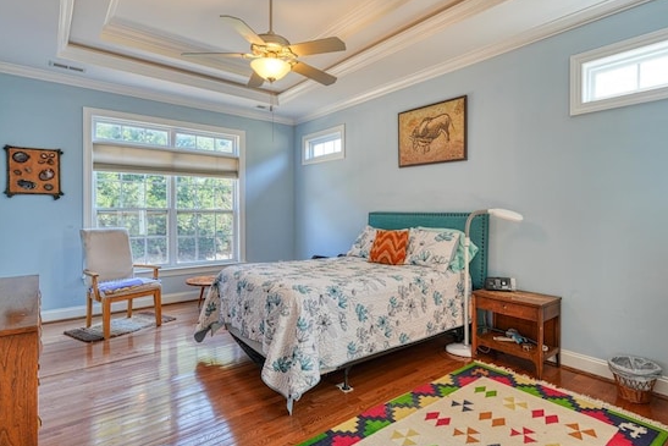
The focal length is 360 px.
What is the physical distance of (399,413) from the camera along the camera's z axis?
88.0 inches

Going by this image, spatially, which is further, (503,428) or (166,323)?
(166,323)

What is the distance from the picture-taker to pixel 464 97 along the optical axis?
139 inches

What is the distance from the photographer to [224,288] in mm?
3162

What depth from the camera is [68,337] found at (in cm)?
365

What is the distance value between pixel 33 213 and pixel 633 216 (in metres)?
5.58

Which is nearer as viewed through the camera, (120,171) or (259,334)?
(259,334)

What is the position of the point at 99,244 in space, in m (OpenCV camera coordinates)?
(-2.57, 0.24, 4.09)

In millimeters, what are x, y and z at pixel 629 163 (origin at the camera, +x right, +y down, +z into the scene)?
(2098, -426, 2498)

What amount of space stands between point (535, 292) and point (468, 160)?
136cm

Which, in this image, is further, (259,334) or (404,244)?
(404,244)

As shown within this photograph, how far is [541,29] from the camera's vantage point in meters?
2.87

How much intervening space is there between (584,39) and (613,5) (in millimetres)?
258

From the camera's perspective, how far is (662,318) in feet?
7.81

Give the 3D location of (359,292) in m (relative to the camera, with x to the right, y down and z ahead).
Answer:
(0.19, 0.49, 2.59)

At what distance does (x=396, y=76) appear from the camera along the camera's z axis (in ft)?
13.2

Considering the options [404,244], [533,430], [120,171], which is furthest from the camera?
[120,171]

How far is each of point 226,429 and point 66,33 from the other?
3.50 metres

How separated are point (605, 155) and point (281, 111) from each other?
422 centimetres

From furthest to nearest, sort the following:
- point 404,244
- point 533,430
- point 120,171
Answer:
point 120,171 > point 404,244 > point 533,430

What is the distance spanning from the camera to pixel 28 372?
1519 mm

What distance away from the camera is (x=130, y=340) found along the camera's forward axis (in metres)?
3.58

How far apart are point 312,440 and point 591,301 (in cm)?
228
